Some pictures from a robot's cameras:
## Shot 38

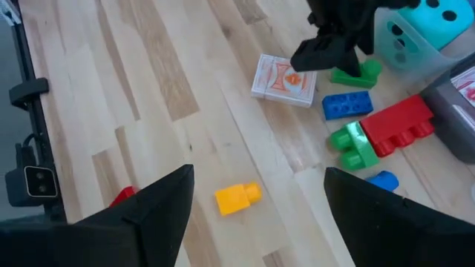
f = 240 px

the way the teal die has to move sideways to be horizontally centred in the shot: left.
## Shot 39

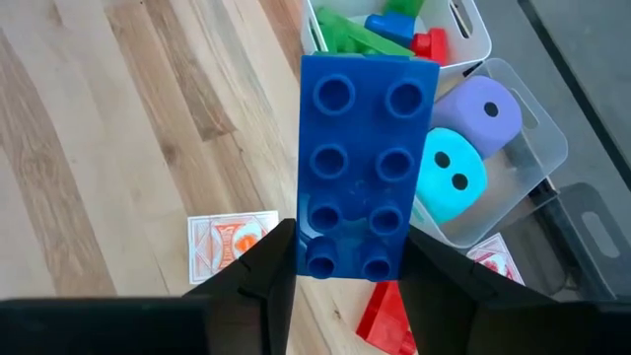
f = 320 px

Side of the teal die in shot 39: right.
